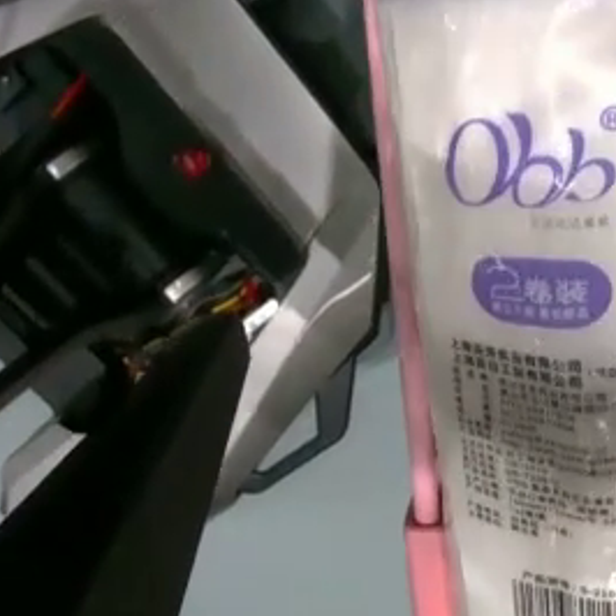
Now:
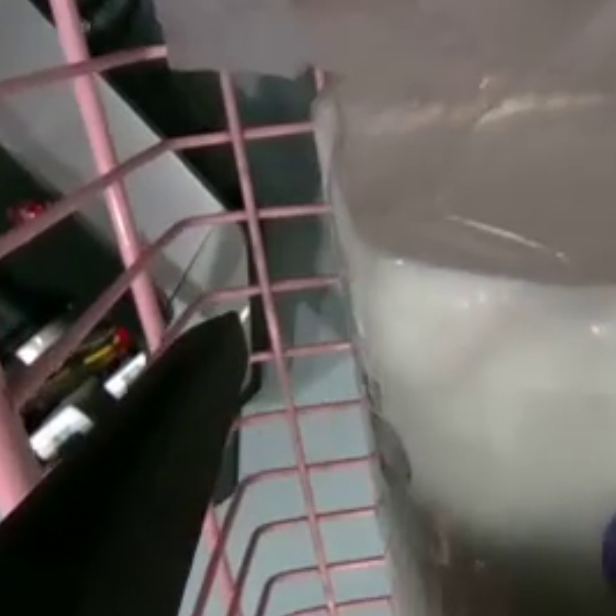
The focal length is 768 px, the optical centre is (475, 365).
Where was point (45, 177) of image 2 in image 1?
[208, 129]
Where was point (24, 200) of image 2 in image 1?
[187, 148]
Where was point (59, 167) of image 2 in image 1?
[221, 121]
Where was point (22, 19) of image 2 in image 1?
out of view
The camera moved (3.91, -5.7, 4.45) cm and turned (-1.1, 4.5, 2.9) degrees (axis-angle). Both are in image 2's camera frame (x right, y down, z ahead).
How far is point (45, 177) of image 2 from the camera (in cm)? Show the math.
Match in image 1: (208, 129)
Lens distortion: small
Corrected for the turn = (208, 129) rotated by (1.1, -4.5, -2.9) degrees = (124, 121)
Disparity in x = 124 - 45 = 79 px
Pixels from centre = 124 - 475 = -351 px
Depth = (focal length · move right - pixels from centre · move ahead) / disparity = (768 · 3.91 - (-351) · 4.45) / 79 = (3002.88 - (-1561.95)) / 79 = 4564.83 / 79 = 57.8 cm
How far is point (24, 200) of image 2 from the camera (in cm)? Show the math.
Match in image 1: (187, 148)
Lens distortion: small
Corrected for the turn = (187, 148) rotated by (1.1, -4.5, -2.9) degrees = (103, 141)
Disparity in x = 103 - 24 = 79 px
Pixels from centre = 103 - 475 = -372 px
Depth = (focal length · move right - pixels from centre · move ahead) / disparity = (768 · 3.91 - (-372) · 4.45) / 79 = (3002.88 - (-1655.4)) / 79 = 4658.28 / 79 = 59.0 cm
